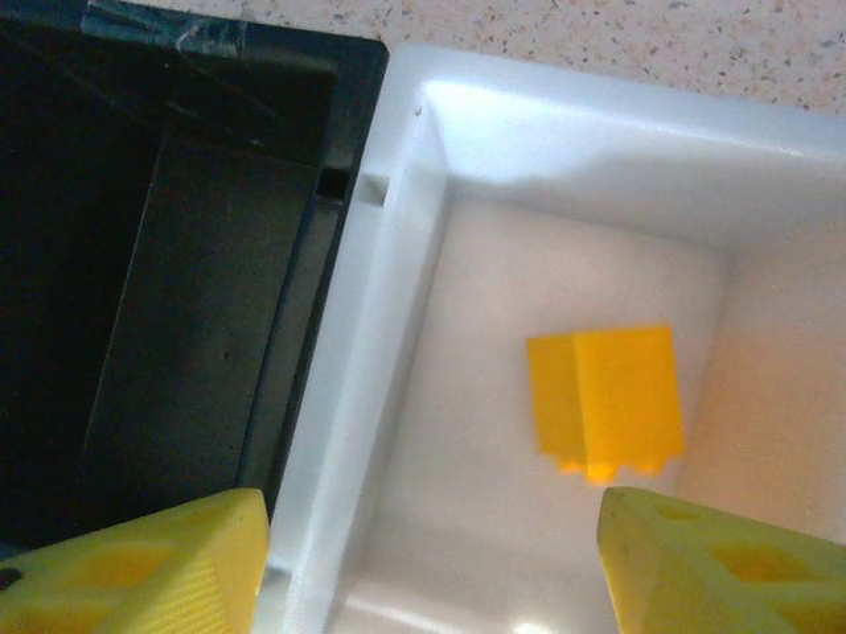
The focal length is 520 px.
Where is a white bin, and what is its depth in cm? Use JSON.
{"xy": [533, 201], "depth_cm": 17.4}
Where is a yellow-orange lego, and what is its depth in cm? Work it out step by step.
Location: (603, 383)
Endpoints: (597, 332), (615, 475)
Size in the image = √((615 − 597)² + (475 − 332)²) = 144 px
True size ≈ 4.2 cm
Depth = focal length × true size / size in the image = 520 × 4.2 / 144 = 15.2 cm
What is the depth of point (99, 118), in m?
0.175
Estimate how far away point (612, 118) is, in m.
0.109
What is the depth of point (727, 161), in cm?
11.2
